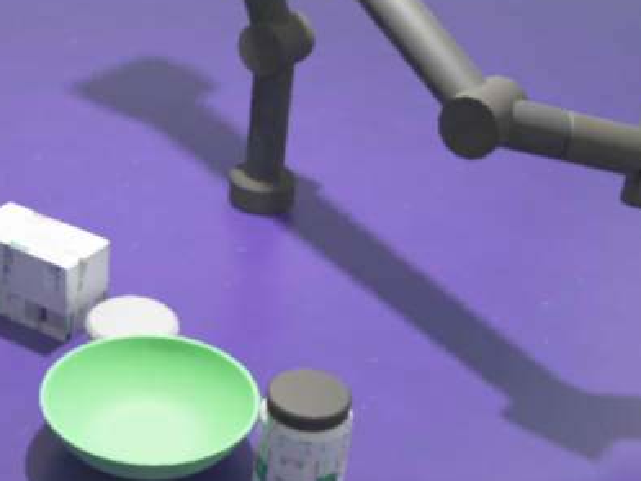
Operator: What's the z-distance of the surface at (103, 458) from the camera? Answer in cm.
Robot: 99.3
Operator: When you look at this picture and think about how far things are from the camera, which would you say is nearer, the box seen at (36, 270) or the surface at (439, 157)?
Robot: box seen at (36, 270)
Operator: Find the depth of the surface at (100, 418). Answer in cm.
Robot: 110.4
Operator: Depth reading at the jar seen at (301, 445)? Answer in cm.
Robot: 98.2
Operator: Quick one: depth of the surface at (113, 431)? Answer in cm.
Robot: 109.3
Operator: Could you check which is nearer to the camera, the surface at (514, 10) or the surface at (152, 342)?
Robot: surface at (152, 342)
